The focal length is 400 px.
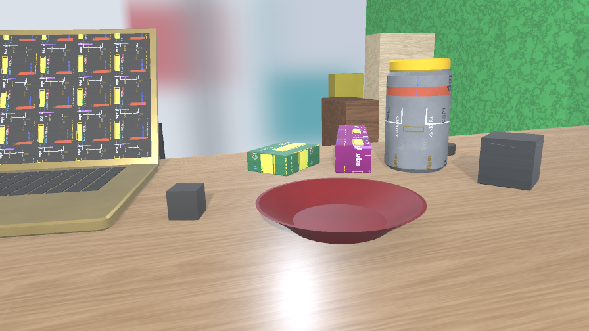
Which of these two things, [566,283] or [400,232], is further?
[400,232]

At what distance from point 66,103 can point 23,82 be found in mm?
68

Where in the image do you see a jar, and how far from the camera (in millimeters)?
(417, 114), 506 millimeters

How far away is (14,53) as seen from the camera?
0.58 m

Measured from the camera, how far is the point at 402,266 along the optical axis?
27.9cm

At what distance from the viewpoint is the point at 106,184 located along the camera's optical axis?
0.47 meters

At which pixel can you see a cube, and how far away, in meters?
[510, 159], 0.447 meters

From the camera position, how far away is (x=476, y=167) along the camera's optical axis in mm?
552

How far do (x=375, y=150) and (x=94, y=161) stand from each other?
0.44 m

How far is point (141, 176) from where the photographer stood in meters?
0.50

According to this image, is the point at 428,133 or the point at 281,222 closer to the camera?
the point at 281,222

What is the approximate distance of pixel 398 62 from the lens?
0.51 meters

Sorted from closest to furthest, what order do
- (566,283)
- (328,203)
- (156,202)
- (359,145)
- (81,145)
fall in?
1. (566,283)
2. (328,203)
3. (156,202)
4. (359,145)
5. (81,145)

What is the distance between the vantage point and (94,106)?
1.891 feet

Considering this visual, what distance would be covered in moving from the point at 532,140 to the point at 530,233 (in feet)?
0.50

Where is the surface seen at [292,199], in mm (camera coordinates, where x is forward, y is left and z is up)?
(395, 2, -34)

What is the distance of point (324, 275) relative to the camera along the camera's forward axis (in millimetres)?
271

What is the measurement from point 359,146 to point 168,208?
10.40 inches

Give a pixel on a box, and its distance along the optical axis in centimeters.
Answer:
[283, 158], 52.4 centimeters

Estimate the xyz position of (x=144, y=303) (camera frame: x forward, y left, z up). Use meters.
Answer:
(0.243, 0.092, -0.084)
